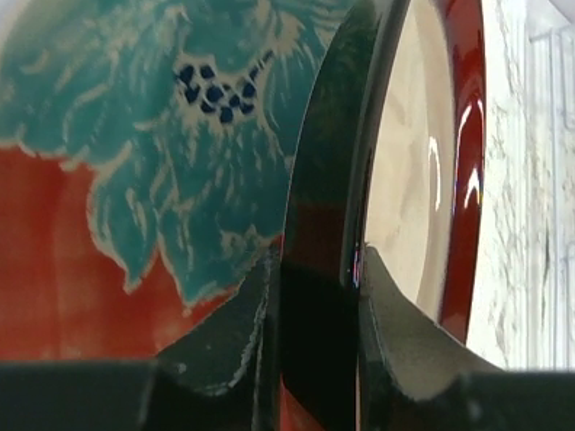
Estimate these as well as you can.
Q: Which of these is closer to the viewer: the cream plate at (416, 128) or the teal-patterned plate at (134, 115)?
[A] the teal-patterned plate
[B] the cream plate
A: A
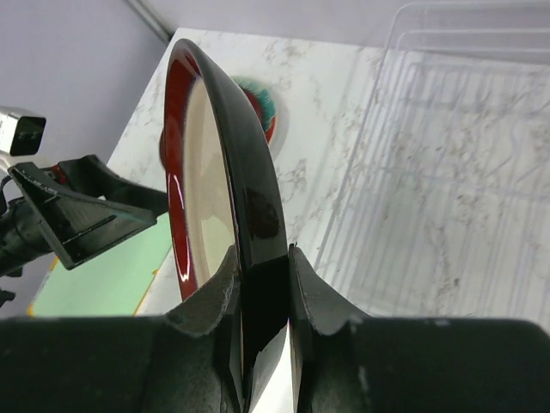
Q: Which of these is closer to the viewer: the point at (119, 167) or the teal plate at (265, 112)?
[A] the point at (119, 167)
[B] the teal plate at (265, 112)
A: B
